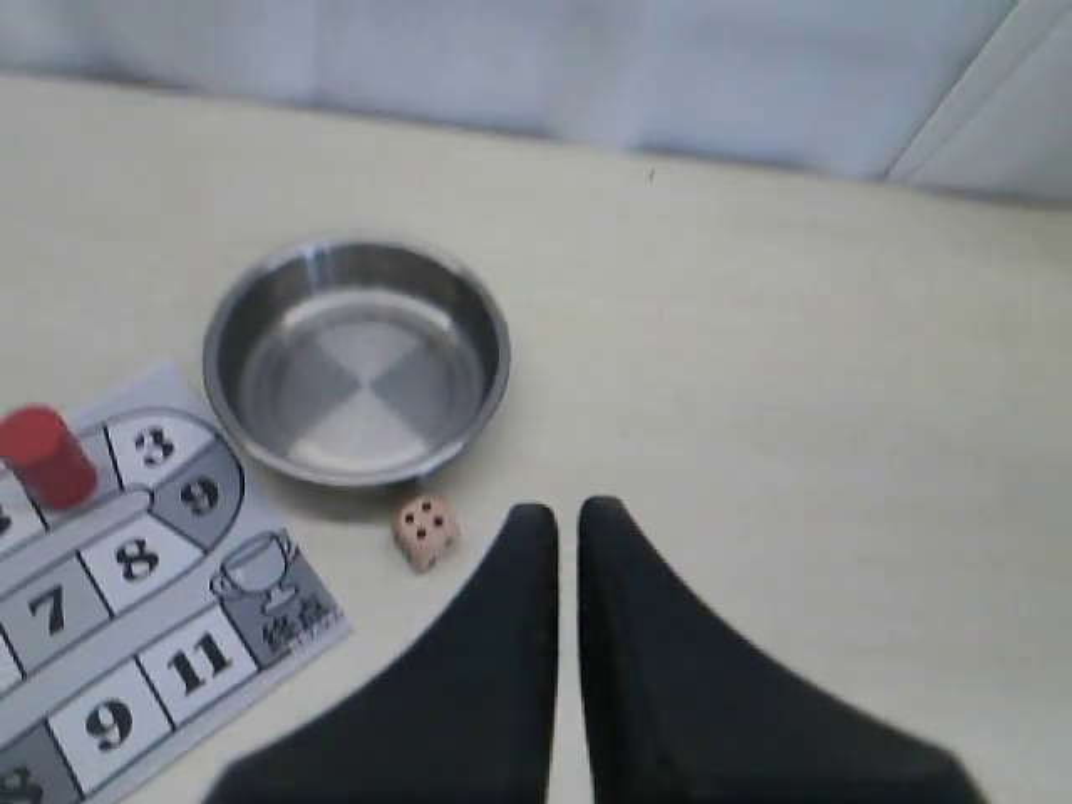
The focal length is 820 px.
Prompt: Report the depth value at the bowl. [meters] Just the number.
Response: 0.549

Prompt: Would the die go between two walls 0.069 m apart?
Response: Yes

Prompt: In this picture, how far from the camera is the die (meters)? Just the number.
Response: 0.457

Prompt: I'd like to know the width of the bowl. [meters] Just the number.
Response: 0.179

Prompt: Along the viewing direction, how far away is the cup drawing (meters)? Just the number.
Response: 0.464

